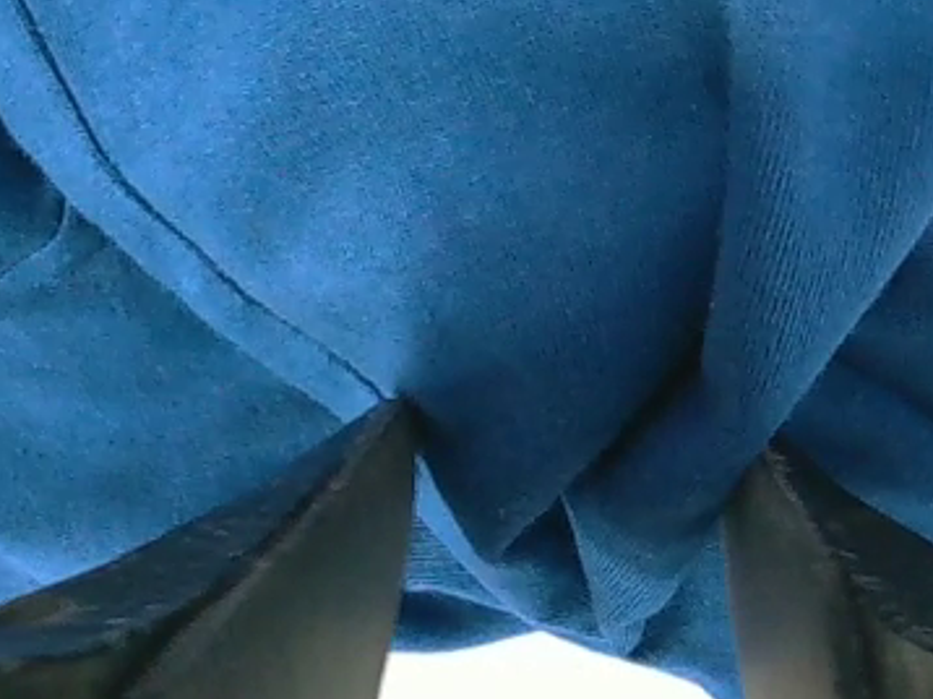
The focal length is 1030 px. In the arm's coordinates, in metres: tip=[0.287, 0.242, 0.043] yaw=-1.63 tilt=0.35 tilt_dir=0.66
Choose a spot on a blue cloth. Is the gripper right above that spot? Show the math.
Blue cloth: pixel (517, 53)
Spot straight below the gripper: (563, 424)
Error right in the picture ≈ 0.000 m
Error up in the picture ≈ 0.062 m
Picture right, in the arm's axes = (cos(yaw), sin(yaw)) = (cos(-1.63), sin(-1.63)) = (-0.059, -0.998)
Picture up, in the arm's axes = (-sin(yaw), cos(yaw)) = (0.998, -0.059)
Move = error right × picture right + error up × picture up = 0.000 × (-0.059, -0.998) + 0.062 × (0.998, -0.059) = (0.062, -0.004) m
Target = tip + move = (0.287, 0.242) + (0.062, -0.004) = (0.349, 0.238) m
Length of the move = √(0.062² + (-0.004)²) = 0.062 m
Lined up (within 0.02 m)? 0.062 ≥ 0.02, so no
